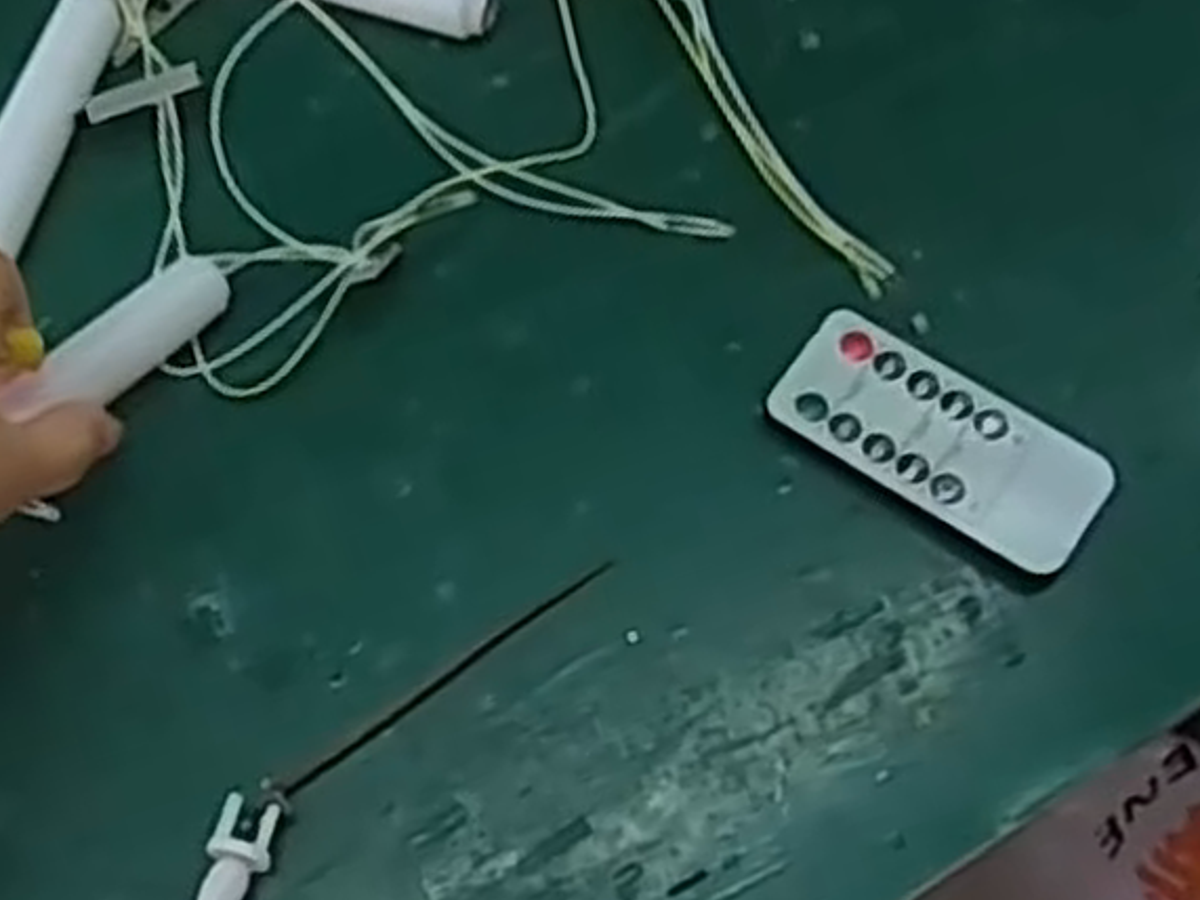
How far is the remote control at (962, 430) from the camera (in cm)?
40.0
